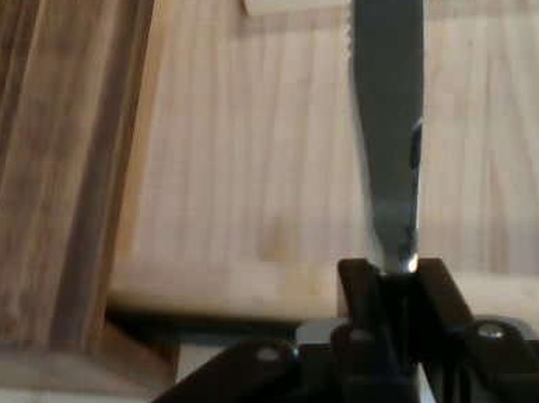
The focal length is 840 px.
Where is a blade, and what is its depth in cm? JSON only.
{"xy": [388, 14], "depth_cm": 15.0}
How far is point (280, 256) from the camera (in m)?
0.444
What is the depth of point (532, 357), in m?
0.129
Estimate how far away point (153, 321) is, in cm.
38.4
